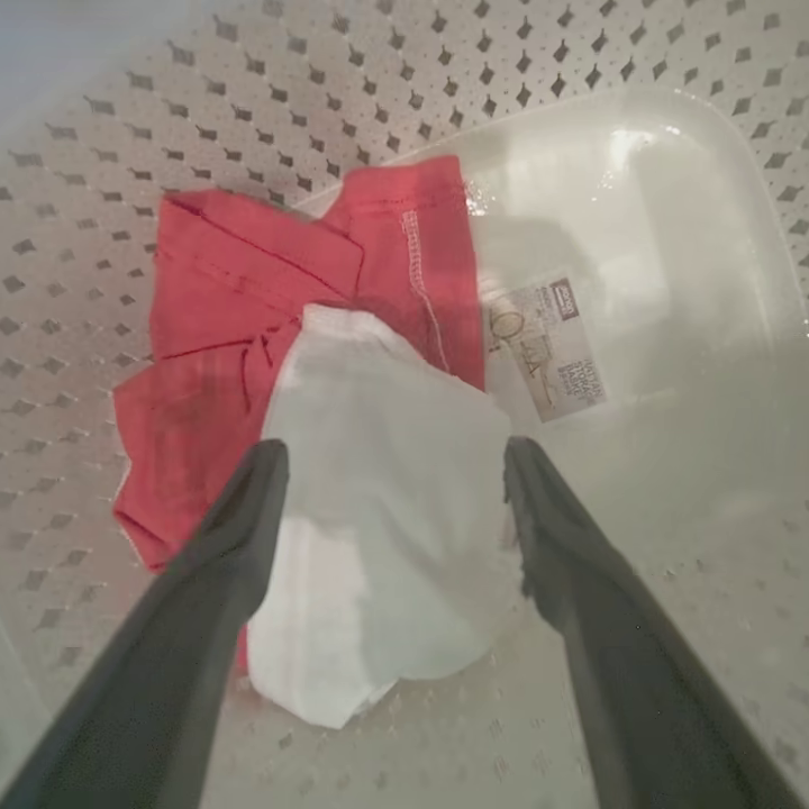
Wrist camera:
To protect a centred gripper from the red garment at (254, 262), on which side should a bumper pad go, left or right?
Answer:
left
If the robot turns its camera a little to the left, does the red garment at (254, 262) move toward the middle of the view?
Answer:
yes
